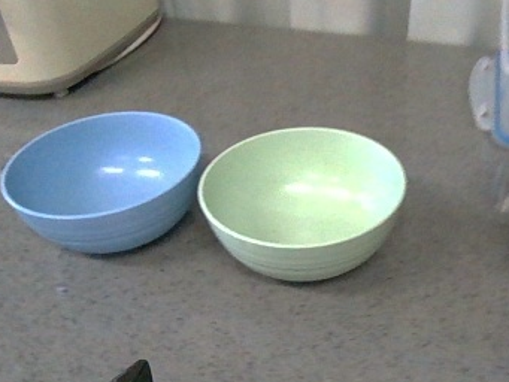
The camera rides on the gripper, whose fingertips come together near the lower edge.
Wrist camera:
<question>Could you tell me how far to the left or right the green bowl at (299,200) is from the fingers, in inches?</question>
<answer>1.5 left</answer>
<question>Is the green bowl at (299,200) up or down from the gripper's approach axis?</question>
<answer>down</answer>
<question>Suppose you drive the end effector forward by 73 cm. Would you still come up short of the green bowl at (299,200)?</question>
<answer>No</answer>
